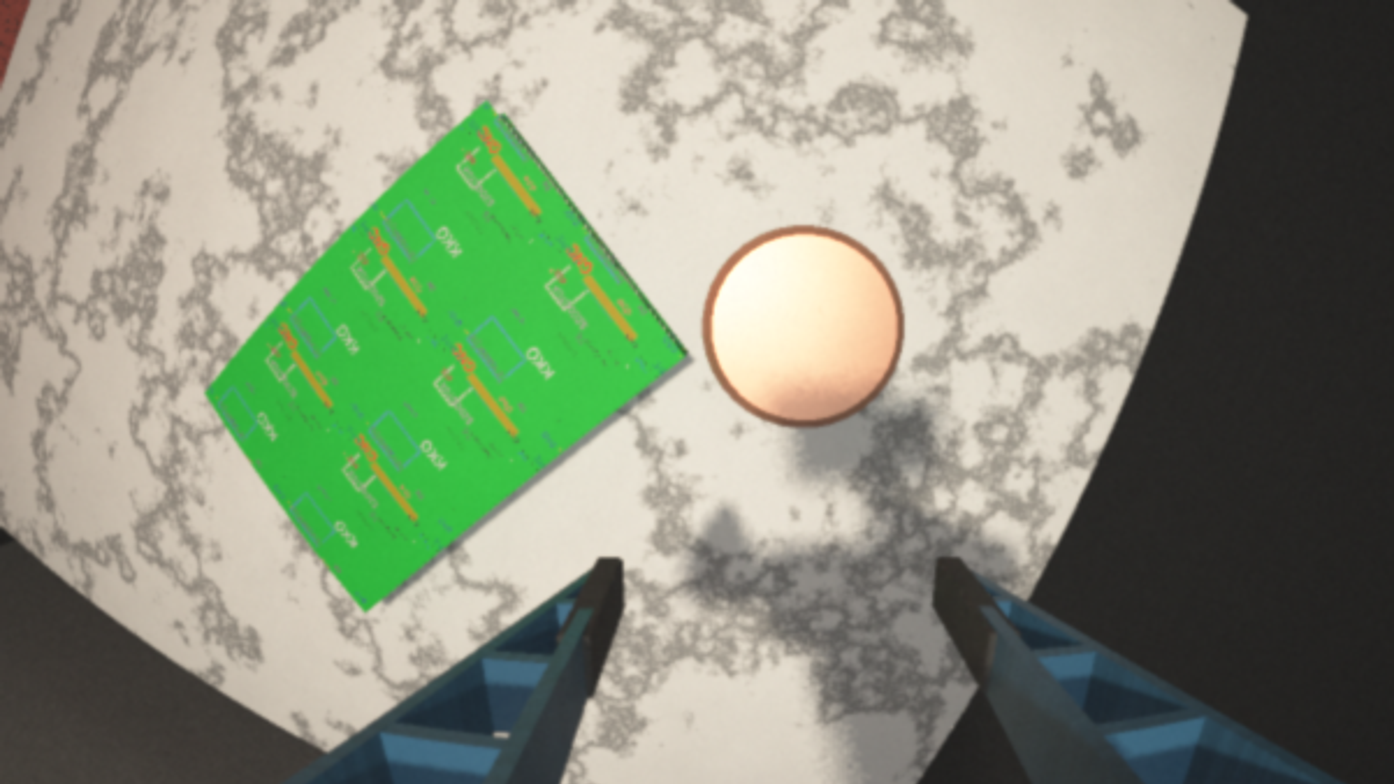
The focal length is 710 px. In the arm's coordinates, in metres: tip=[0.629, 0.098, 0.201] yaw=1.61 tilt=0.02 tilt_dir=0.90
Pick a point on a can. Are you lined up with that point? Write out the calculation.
Can: at (803, 325)
Spot straight below the gripper: (754, 420)
Error right in the image ~ 0.013 m
Error up in the image ~ 0.056 m
Image right, in the arm's axes = (cos(yaw), sin(yaw)) = (cos(1.61), sin(1.61)) = (-0.039, 0.999)
Image up, in the arm's axes = (-sin(yaw), cos(yaw)) = (-0.999, -0.039)
Move = error right * image right + error up * image up = 0.013 * (-0.039, 0.999) + 0.056 * (-0.999, -0.039) = (-0.056, 0.011) m
New position = tip + move = (0.629, 0.098) + (-0.056, 0.011) = (0.573, 0.109) m
Distance to move = sqrt((-0.056)**2 + 0.011**2) = 0.057 m
Lined up (within 0.02 m)? 0.057 >= 0.02, so no
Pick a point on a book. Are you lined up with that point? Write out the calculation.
Book: at (439, 358)
Spot straight below the gripper: (754, 420)
Error right in the image ~ -0.157 m
Error up in the image ~ 0.035 m
Image right, in the arm's axes = (cos(yaw), sin(yaw)) = (cos(1.61), sin(1.61)) = (-0.039, 0.999)
Image up, in the arm's axes = (-sin(yaw), cos(yaw)) = (-0.999, -0.039)
Move = error right * image right + error up * image up = -0.157 * (-0.039, 0.999) + 0.035 * (-0.999, -0.039) = (-0.029, -0.158) m
New position = tip + move = (0.629, 0.098) + (-0.029, -0.158) = (0.600, -0.060) m
Distance to move = sqrt((-0.029)**2 + (-0.158)**2) = 0.161 m
Lined up (within 0.02 m)? 0.161 >= 0.02, so no
